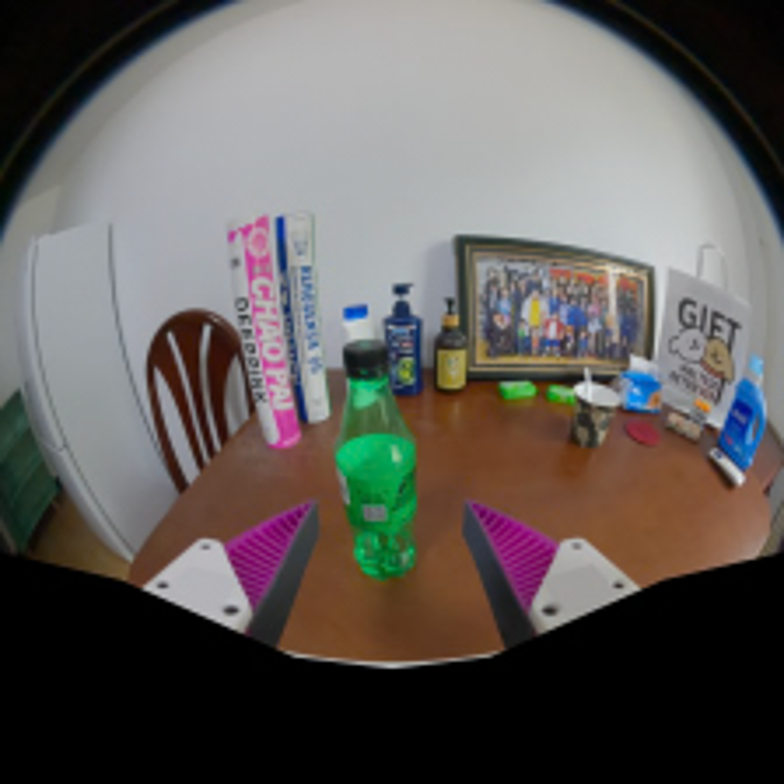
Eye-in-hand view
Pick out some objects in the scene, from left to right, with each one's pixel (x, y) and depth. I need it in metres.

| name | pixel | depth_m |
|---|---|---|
| brown wooden chair | [194, 351] | 0.717 |
| white and blue tube | [295, 232] | 0.444 |
| white bottle blue cap | [351, 313] | 0.580 |
| green plastic bottle | [376, 449] | 0.213 |
| blue pump bottle | [400, 327] | 0.611 |
| dark brown pump bottle | [449, 348] | 0.635 |
| small green box | [512, 390] | 0.643 |
| framed group photo | [530, 309] | 0.678 |
| small green box | [558, 393] | 0.613 |
| patterned paper cup | [593, 407] | 0.426 |

